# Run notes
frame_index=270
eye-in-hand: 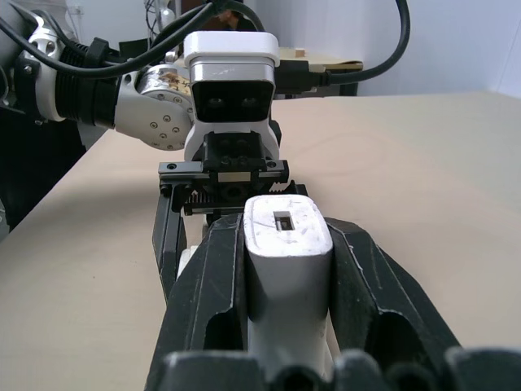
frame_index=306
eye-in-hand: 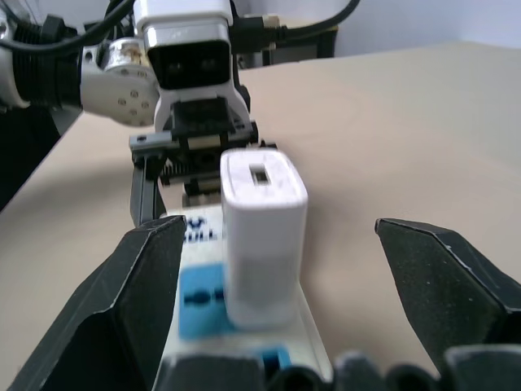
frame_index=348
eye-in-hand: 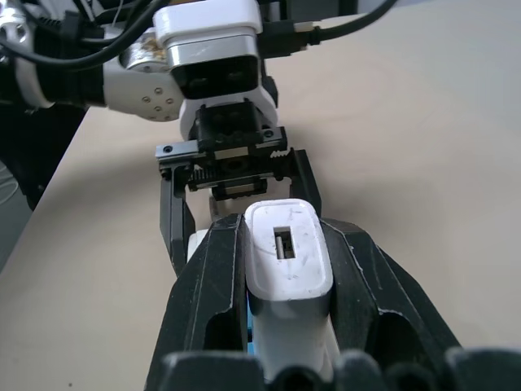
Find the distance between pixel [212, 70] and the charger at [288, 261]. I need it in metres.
Best guess: 0.100 m.

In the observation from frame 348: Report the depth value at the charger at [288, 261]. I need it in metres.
0.083 m.

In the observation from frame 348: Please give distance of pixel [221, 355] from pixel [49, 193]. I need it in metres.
I get 0.290 m.

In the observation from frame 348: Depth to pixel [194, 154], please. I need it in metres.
The camera is 0.178 m from pixel [194, 154].

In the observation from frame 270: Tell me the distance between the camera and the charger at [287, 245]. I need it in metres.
0.075 m or so.

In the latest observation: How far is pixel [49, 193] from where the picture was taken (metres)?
Roughly 0.278 m from the viewpoint.

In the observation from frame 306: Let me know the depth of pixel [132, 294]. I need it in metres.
Pixel [132, 294] sits about 0.062 m away.

